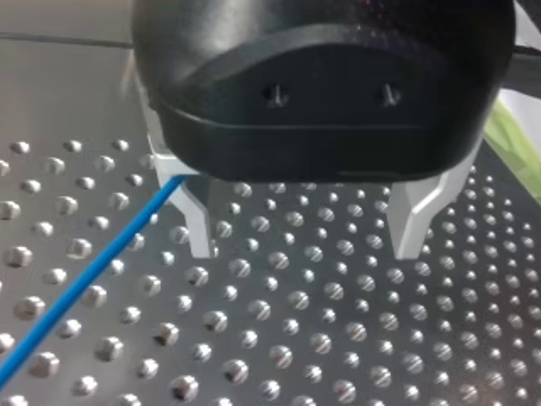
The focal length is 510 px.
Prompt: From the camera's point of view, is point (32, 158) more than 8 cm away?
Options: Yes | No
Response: Yes

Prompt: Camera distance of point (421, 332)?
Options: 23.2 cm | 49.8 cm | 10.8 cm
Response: 23.2 cm

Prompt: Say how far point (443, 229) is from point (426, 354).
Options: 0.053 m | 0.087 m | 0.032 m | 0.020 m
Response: 0.087 m

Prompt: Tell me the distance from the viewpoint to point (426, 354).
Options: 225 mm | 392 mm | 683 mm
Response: 225 mm

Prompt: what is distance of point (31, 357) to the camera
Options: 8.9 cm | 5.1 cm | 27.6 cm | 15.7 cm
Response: 15.7 cm

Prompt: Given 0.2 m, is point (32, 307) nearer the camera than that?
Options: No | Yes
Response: Yes

